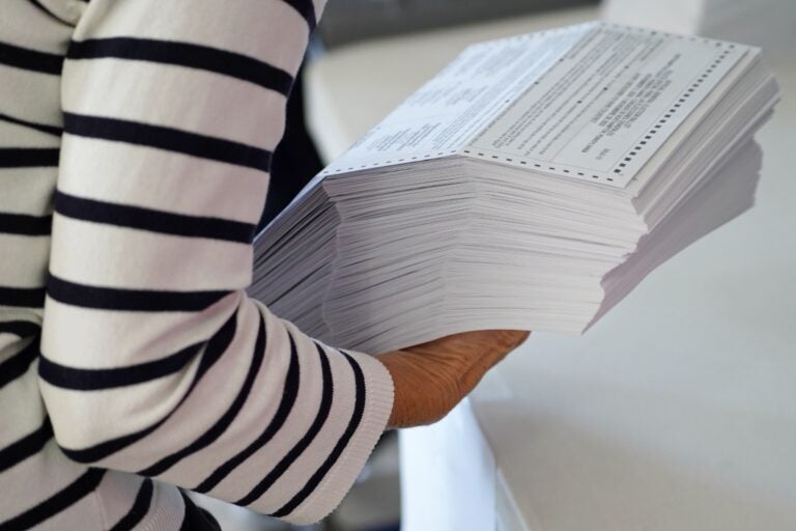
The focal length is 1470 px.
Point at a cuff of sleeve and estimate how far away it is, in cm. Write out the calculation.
Pixel: (353, 446)
Edges: (316, 521), (385, 367)
Size in pixels = sqrt((385 - 316)**2 + (521 - 367)**2) = 169 px
Physical size ~ 11.0 cm
Distance = focal length * physical size / size in pixels = 1470 * 11.0 / 169 = 95.7 cm
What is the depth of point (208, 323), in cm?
85.3
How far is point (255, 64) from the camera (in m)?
0.836
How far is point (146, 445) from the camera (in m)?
0.859
